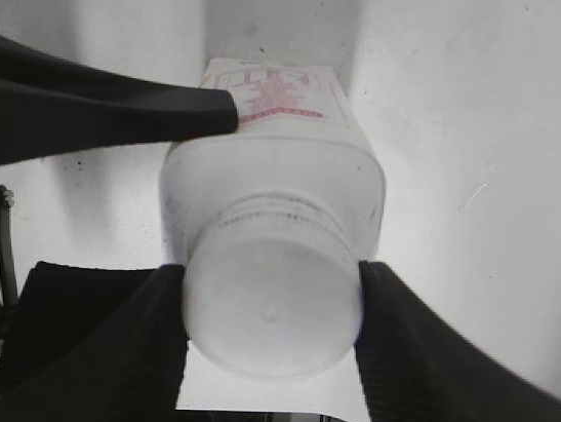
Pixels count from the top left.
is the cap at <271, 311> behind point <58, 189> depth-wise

no

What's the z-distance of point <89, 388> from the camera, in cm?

7.1 centimeters

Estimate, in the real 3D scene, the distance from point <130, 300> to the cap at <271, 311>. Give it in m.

0.028 meters

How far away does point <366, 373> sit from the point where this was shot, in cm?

11.1 centimeters

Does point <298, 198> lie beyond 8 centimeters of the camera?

yes

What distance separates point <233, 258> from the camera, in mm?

98 millimeters

